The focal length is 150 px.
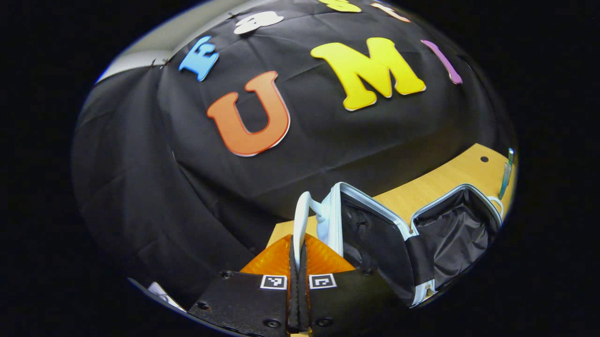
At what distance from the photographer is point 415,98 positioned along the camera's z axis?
1.066ft

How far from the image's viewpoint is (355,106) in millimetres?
385

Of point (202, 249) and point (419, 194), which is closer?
point (419, 194)

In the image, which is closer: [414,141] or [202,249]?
[414,141]

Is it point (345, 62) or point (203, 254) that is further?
point (203, 254)

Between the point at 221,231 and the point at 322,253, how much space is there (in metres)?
0.622

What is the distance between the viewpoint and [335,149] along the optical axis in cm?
44.2

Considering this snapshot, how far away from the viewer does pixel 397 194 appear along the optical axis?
16.98 inches

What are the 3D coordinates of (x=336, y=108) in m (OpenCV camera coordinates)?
(0.111, -0.209, 0.398)

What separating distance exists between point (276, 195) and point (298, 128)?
27.9 centimetres

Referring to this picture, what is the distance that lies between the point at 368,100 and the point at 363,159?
214mm

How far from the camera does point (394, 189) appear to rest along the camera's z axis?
0.459 meters

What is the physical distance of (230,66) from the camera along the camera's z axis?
38.9 centimetres

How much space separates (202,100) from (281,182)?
0.504m

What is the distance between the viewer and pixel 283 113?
1.416 feet

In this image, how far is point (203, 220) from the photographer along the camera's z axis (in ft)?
1.665

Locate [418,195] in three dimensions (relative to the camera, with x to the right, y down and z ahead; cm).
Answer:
(39.4, 9.5, 37.0)
